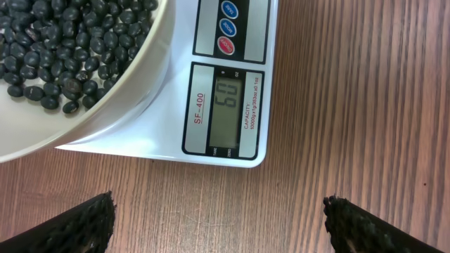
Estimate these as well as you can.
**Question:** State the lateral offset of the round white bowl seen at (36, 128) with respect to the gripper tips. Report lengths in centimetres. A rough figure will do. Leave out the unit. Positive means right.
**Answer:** -11

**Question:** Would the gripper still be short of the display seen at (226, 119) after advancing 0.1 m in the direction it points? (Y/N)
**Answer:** N

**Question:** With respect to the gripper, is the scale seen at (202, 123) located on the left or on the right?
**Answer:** left

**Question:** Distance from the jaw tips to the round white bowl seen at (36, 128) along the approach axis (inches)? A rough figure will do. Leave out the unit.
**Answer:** 2

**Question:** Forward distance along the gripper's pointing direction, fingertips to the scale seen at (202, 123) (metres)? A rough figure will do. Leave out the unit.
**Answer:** 0.08

